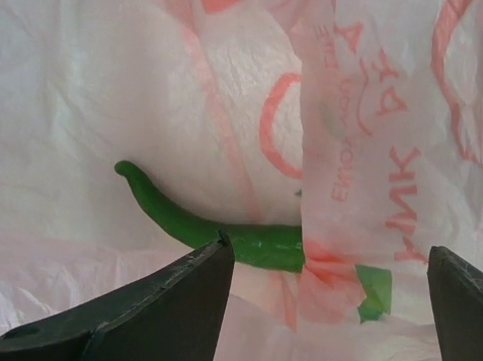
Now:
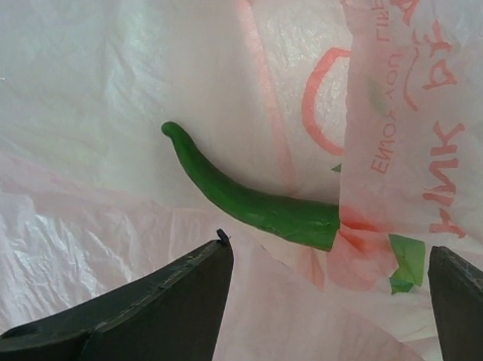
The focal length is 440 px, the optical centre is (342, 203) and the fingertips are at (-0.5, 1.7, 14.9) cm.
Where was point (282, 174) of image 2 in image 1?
[243, 202]
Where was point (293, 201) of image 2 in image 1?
[257, 228]
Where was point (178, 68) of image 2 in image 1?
[128, 104]
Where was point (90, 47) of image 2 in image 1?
[29, 91]
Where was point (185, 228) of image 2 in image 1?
[133, 272]
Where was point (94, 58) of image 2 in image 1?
[35, 101]
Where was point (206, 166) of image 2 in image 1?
[163, 201]
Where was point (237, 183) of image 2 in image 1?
[196, 216]
